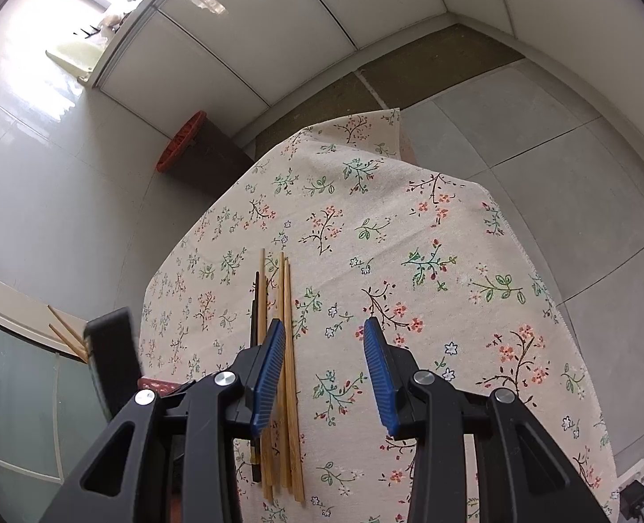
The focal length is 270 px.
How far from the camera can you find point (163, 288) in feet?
1.486

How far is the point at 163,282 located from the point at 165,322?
0.091 meters

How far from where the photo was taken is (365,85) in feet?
2.571

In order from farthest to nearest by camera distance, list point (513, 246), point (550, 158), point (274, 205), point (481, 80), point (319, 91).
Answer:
1. point (319, 91)
2. point (481, 80)
3. point (550, 158)
4. point (274, 205)
5. point (513, 246)

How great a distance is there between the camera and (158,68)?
0.662 m

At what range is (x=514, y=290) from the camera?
15.5 cm

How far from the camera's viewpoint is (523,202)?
0.391 meters

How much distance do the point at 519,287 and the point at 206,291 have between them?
0.363m

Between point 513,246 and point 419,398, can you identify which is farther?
point 513,246

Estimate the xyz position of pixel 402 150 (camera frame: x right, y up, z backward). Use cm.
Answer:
(12.4, 17.3, -38.7)

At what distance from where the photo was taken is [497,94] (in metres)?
0.484

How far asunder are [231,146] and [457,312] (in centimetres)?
92.1

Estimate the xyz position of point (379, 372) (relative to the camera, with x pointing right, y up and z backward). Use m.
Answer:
(0.019, -0.038, -0.086)

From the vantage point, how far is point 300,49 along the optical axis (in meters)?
0.742

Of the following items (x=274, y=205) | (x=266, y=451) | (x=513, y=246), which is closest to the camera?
(x=513, y=246)

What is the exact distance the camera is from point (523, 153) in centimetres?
41.1

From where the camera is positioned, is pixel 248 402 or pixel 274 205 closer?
pixel 248 402

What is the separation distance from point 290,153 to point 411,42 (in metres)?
0.883

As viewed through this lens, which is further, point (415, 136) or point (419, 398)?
point (415, 136)

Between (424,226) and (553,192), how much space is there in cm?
38.2

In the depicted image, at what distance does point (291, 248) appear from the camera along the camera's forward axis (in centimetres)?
29.2

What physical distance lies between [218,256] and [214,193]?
67.5 cm

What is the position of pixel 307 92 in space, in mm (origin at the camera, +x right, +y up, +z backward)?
(-56, 651, -909)
